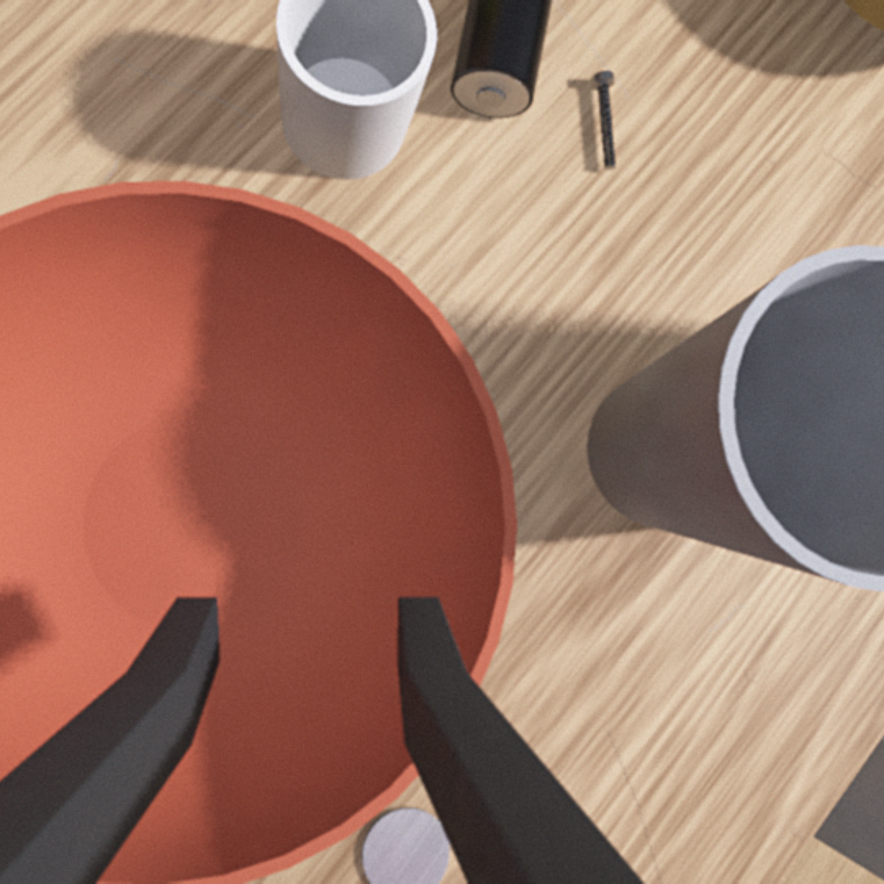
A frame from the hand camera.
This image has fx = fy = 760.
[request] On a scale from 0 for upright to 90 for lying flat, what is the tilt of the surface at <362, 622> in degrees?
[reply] 47
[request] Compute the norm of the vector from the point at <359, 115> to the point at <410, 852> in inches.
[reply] 8.2
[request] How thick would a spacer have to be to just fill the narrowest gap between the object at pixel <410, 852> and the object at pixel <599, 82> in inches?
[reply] 8.2
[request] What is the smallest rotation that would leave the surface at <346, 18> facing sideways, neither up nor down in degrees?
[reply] 1
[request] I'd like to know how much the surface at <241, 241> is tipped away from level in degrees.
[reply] 67
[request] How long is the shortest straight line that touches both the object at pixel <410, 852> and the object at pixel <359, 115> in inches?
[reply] 7.6
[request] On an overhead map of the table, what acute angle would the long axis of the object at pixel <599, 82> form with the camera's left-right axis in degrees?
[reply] 86
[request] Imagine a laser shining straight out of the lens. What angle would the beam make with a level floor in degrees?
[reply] 77
